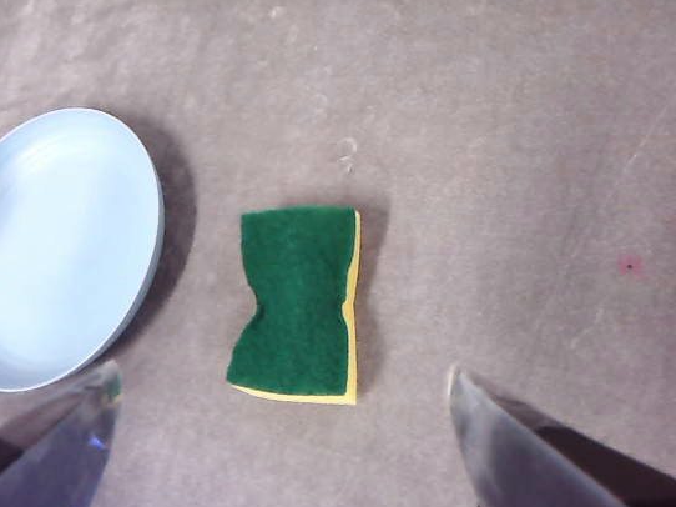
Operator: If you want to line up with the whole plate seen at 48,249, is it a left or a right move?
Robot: Left.
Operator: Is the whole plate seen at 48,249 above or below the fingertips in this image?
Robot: Above.
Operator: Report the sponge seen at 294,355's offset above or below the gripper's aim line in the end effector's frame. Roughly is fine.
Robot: 7 centimetres down.
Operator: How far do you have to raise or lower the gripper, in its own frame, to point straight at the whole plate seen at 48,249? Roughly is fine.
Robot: 6 centimetres down.
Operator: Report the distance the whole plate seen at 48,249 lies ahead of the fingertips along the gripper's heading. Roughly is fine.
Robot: 27 centimetres.
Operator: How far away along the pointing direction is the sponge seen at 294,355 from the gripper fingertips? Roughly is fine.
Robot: 14 centimetres.
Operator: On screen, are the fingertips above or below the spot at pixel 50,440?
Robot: Above.
